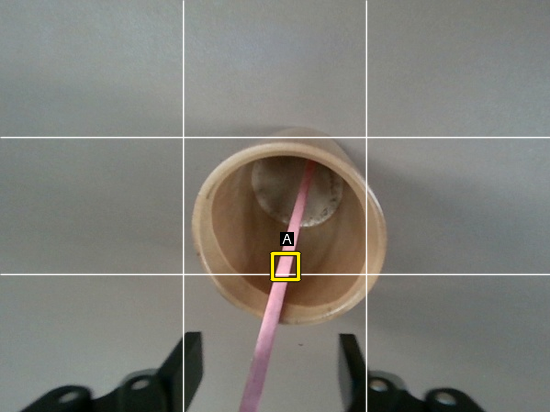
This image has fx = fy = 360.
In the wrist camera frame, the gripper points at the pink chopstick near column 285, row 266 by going up.
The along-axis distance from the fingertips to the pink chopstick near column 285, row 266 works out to 1.8 cm.
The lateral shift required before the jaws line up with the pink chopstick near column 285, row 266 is 0.5 cm to the right.
